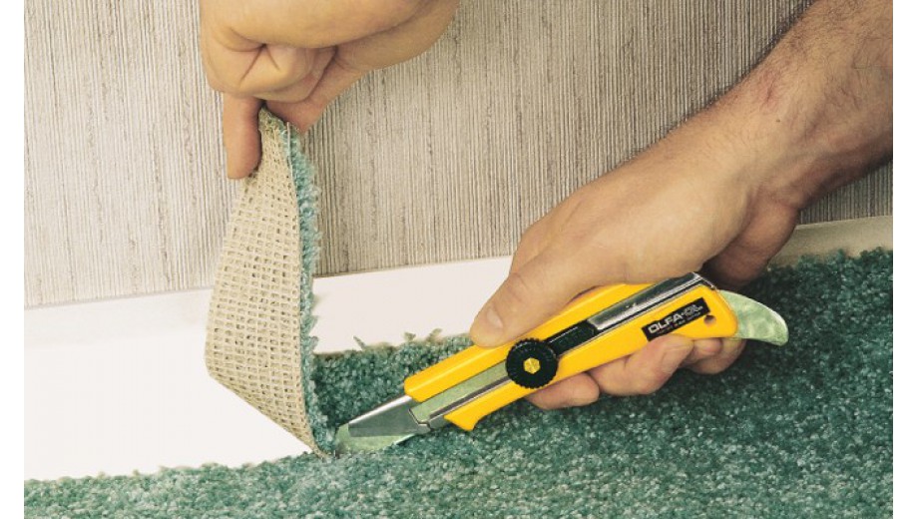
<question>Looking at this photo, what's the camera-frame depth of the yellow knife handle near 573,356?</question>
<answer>60.3 centimeters</answer>
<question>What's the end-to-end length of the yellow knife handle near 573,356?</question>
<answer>12.8 centimeters</answer>
